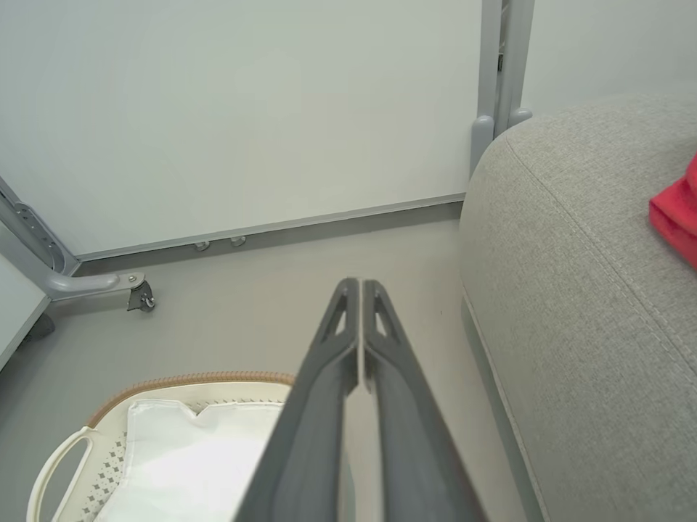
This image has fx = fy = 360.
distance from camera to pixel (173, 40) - 55.4 cm
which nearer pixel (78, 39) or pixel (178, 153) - pixel (78, 39)
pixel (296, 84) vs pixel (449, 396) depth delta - 8.5 cm
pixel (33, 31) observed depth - 53.3 cm
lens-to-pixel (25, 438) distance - 59.6 cm
